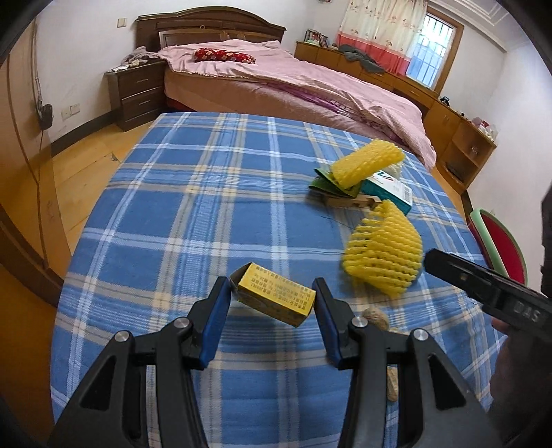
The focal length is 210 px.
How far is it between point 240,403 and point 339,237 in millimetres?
162

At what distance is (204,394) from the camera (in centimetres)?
9.5

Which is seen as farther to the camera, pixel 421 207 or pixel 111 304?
pixel 421 207

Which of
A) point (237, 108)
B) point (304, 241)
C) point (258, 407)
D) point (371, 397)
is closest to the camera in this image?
point (371, 397)

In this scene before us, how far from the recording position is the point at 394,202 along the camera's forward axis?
0.235m

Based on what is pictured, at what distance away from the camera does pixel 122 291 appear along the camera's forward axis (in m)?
0.122

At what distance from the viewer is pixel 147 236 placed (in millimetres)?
156

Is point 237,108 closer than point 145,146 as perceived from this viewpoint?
No

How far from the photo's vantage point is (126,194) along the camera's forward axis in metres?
0.179

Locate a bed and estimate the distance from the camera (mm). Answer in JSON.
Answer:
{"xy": [293, 79], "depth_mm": 884}

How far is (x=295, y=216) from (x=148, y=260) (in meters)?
0.136

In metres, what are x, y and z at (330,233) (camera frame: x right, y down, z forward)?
(0.054, 0.006, 0.195)

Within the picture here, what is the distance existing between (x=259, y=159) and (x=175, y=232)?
0.466ft

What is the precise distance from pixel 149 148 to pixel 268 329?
25.9 cm

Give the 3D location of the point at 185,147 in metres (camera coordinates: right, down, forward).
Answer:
(-0.114, -0.105, 0.246)

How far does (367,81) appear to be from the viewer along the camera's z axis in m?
2.305

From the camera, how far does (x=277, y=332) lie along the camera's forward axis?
13.0 cm

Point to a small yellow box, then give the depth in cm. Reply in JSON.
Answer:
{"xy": [274, 299], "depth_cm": 10.4}

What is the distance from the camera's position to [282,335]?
12.9 centimetres

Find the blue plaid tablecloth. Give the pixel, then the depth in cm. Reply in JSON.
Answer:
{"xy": [193, 206], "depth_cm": 18.6}
